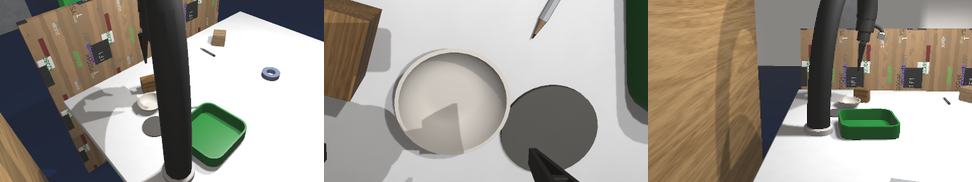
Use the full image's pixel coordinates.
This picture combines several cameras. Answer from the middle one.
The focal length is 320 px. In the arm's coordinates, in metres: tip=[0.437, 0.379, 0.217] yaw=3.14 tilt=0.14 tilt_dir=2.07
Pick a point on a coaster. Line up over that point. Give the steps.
Coaster: at (550, 126)
Spot straight below the gripper: (430, 59)
Error right in the picture ≈ 0.105 m
Error up in the picture ≈ -0.066 m
Picture right, in the arm's axes = (cos(yaw), sin(yaw)) = (cos(3.14), sin(3.14)) = (-1.000, 0.002)
Picture up, in the arm's axes = (-sin(yaw), cos(yaw)) = (-0.002, -1.000)
Move = error right × picture right + error up × picture up = 0.105 × (-1.000, 0.002) + (-0.066) × (-0.002, -1.000) = (-0.105, 0.066) m
Goal = tip + move = (0.437, 0.379) + (-0.105, 0.066) = (0.332, 0.445) m
Length of the move = √((-0.105)² + 0.066²) = 0.124 m
Lined up before moving (within 0.02 m)? 0.124 ≥ 0.02, so no
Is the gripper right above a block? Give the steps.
Block: at (336, 47)
Spot straight below the gripper: (430, 59)
Error right in the picture ≈ -0.059 m
Error up in the picture ≈ 0.019 m
Picture right, in the arm's axes = (cos(yaw), sin(yaw)) = (cos(3.14), sin(3.14)) = (-1.000, 0.002)
Picture up, in the arm's axes = (-sin(yaw), cos(yaw)) = (-0.002, -1.000)
Move = error right × picture right + error up × picture up = -0.059 × (-1.000, 0.002) + 0.019 × (-0.002, -1.000) = (0.059, -0.019) m
Goal = tip + move = (0.437, 0.379) + (0.059, -0.019) = (0.496, 0.360) m
Length of the move = √(0.059² + (-0.019)²) = 0.062 m
Lined up (within 0.02 m)? 0.062 ≥ 0.02, so no
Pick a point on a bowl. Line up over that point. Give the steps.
Bowl: at (452, 101)
Spot straight below the gripper: (430, 59)
Error right in the picture ≈ 0.019 m
Error up in the picture ≈ -0.042 m
Picture right, in the arm's axes = (cos(yaw), sin(yaw)) = (cos(3.14), sin(3.14)) = (-1.000, 0.002)
Picture up, in the arm's axes = (-sin(yaw), cos(yaw)) = (-0.002, -1.000)
Move = error right × picture right + error up × picture up = 0.019 × (-1.000, 0.002) + (-0.042) × (-0.002, -1.000) = (-0.019, 0.042) m
Goal = tip + move = (0.437, 0.379) + (-0.019, 0.042) = (0.418, 0.421) m
Length of the move = √((-0.019)² + 0.042²) = 0.046 m
Lined up before moving (within 0.02 m)? 0.046 ≥ 0.02, so no
